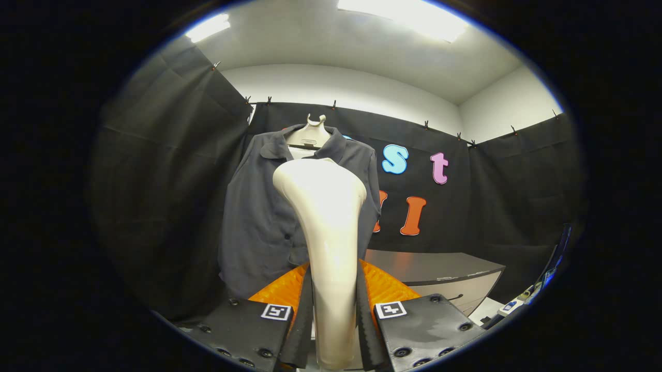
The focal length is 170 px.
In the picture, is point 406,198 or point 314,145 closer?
point 314,145

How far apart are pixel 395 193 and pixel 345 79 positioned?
6.910 feet

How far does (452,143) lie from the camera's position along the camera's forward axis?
132.8 cm

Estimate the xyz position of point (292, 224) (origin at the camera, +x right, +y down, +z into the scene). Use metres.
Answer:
(-0.117, 0.099, 0.445)

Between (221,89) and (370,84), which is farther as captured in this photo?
(370,84)

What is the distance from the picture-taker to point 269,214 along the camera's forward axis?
455mm

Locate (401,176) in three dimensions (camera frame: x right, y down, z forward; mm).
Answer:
(504, -145, 1226)

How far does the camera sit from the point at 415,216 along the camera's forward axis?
47.36 inches

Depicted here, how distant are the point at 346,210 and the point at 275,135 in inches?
19.59

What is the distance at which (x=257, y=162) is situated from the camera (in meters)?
0.485

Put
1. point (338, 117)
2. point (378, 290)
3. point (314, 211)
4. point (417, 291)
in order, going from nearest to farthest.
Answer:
point (378, 290) → point (314, 211) → point (417, 291) → point (338, 117)

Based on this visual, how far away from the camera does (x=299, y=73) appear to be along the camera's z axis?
75.82 inches

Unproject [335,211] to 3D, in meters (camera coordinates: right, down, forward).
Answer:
(0.000, 0.016, 0.127)

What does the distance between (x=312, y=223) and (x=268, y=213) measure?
378mm

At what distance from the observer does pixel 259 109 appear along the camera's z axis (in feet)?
4.245

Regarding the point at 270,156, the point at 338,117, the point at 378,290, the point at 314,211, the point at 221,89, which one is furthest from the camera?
the point at 338,117

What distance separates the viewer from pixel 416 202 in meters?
1.212

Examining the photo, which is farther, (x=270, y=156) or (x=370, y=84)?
(x=370, y=84)

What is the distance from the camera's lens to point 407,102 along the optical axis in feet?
6.595

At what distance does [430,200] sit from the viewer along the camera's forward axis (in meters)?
1.222

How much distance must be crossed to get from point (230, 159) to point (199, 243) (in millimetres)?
740

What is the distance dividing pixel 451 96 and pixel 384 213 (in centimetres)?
280.0

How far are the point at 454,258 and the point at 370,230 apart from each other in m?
0.510
